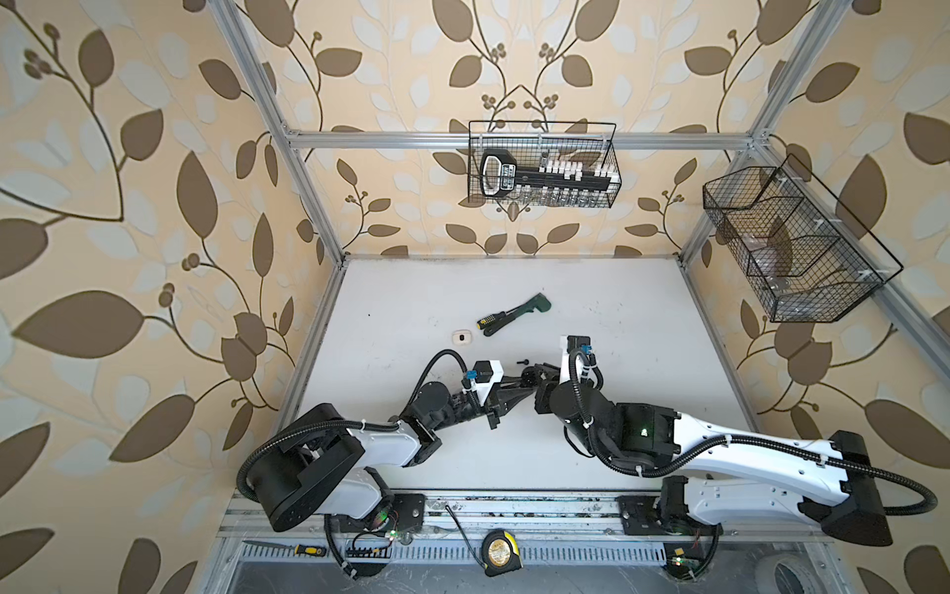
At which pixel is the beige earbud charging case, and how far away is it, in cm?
(459, 337), 100.3 cm
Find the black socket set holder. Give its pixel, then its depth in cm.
(500, 174), 84.9 cm
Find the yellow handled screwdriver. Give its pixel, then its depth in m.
(299, 549), 0.705 m
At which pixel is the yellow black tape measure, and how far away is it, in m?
(500, 554), 0.682 m
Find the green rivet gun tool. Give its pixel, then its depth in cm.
(491, 323), 103.8 cm
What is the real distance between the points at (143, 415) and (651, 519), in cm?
93.3
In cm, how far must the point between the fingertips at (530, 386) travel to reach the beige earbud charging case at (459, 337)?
32.8
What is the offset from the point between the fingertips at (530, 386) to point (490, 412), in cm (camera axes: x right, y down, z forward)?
-8.0, 3.3, -5.4
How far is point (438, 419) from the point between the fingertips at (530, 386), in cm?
19.2
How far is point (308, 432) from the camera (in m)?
0.44
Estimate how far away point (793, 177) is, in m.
0.80
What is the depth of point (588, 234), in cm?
118.3
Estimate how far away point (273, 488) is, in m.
0.43
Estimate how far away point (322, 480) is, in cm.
43.2
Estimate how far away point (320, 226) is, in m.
1.15
